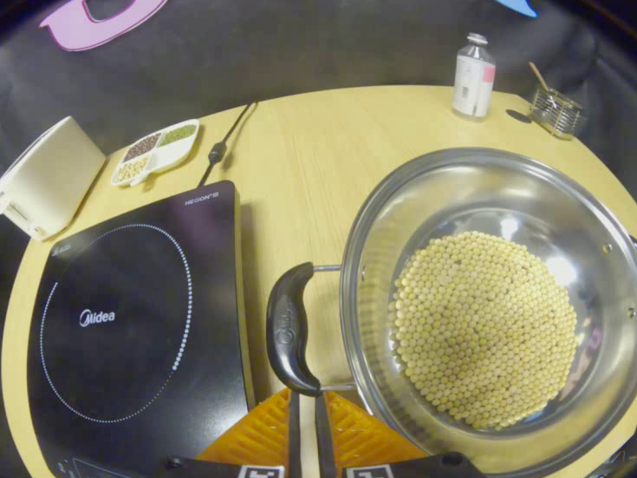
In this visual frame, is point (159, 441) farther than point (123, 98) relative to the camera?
No

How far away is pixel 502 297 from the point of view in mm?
196

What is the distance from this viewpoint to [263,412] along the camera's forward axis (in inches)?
3.95

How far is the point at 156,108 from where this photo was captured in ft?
1.358

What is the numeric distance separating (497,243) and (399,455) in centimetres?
23.1

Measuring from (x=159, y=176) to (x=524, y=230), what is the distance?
47.1 centimetres

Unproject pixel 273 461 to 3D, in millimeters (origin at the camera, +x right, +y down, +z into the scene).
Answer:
(-14, 82, 63)

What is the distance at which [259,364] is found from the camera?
0.614 ft

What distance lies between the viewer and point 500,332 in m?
0.178

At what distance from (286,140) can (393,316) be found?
0.983 ft

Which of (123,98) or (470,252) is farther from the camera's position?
(123,98)

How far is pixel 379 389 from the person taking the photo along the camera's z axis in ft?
0.380

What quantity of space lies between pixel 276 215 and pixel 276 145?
150mm

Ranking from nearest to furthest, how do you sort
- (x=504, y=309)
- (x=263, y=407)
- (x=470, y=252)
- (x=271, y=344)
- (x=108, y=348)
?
(x=263, y=407), (x=271, y=344), (x=108, y=348), (x=504, y=309), (x=470, y=252)

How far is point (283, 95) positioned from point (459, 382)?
1.870 feet

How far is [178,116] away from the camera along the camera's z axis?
0.451m

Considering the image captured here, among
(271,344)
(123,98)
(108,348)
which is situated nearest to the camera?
(271,344)

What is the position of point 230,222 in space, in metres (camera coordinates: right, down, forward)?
(-0.070, -0.016, 0.214)

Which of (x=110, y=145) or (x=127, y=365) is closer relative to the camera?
(x=127, y=365)

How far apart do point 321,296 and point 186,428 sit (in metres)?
0.153

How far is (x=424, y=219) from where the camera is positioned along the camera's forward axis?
0.716 feet

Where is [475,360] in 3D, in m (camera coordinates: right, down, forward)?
(0.122, 0.100, 0.169)

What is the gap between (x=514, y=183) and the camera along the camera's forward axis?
0.661ft
